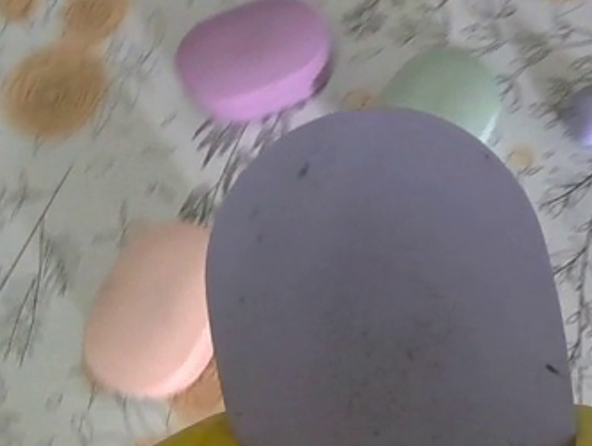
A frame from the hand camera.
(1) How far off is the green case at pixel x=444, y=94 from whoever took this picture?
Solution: 24.2 centimeters
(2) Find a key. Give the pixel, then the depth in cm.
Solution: I can't spot any key.
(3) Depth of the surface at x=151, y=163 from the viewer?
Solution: 28.7 centimeters
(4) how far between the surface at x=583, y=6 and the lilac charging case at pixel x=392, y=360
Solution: 25.0 centimeters
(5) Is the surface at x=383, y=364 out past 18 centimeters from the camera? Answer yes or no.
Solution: no
